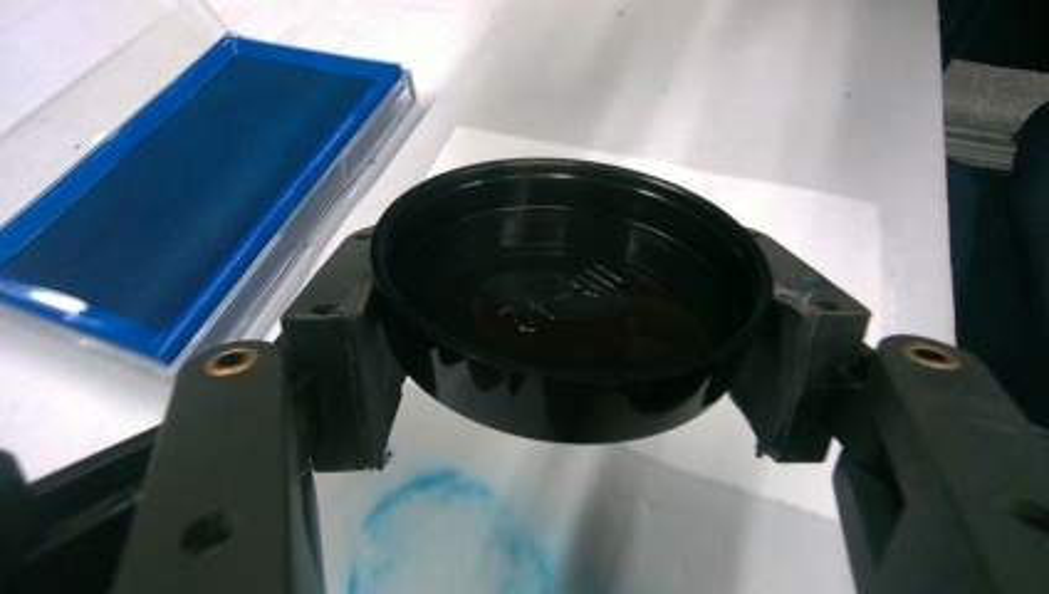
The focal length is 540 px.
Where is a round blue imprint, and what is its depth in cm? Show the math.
Position in the image: (446, 543)
Edge pixels: (362, 532), (525, 532)
Size in the image = 525 - 362 = 163 px
Physical size ~ 3.9 cm
Distance from the camera = focal length * physical size / size in the image = 540 * 3.9 / 163 = 12.9 cm
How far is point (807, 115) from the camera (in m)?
0.199
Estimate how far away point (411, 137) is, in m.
0.205
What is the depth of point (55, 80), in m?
0.243
